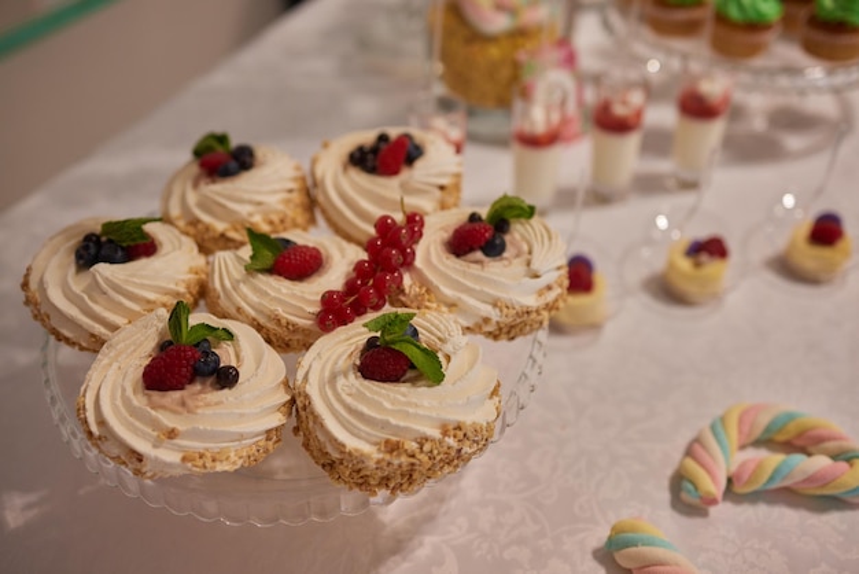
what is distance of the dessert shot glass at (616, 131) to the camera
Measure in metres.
~0.786 m.
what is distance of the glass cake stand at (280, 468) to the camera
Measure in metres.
~0.551 m.
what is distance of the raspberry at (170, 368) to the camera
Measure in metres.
~0.522 m.
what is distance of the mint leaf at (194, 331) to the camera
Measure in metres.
~0.537 m.
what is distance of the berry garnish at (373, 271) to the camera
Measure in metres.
~0.582 m.
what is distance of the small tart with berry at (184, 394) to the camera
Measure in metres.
~0.522 m.
